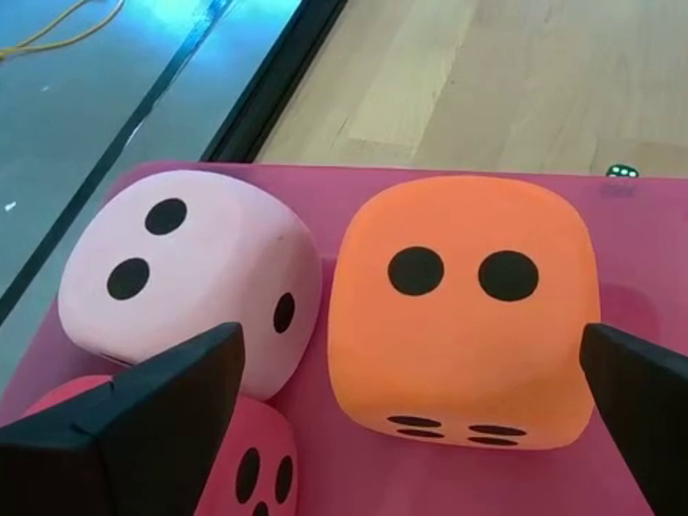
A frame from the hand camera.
Which has the larger distance to the camera, the pink die @ (181, 277) or the point at (665, 78)?
A) the point at (665, 78)
B) the pink die @ (181, 277)
A
How far into the scene is the orange die @ (463, 328), counting from the camera?
A) 13.0 cm
B) 27.5 cm
C) 6.2 cm
A
distance from camera to the point at (281, 254)?
A) 30.5 cm
B) 18.0 cm
B
What's the camera depth reading for the red die @ (247, 457)?
A) 10.3 cm
B) 15.1 cm
B
